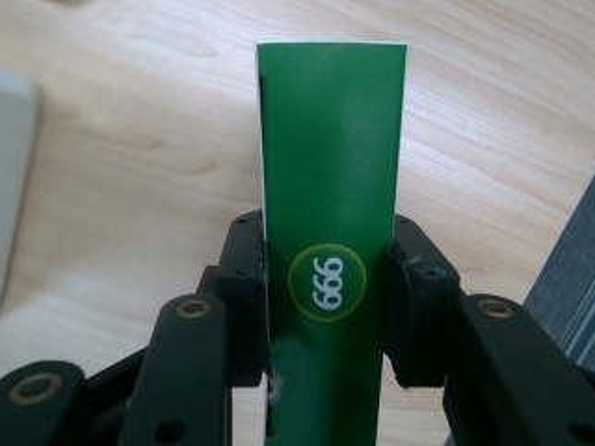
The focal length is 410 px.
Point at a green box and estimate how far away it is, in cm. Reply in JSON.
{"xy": [330, 82], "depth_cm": 8.0}
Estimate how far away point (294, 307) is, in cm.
9.3
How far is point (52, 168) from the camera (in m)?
0.233
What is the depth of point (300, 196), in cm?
8.7
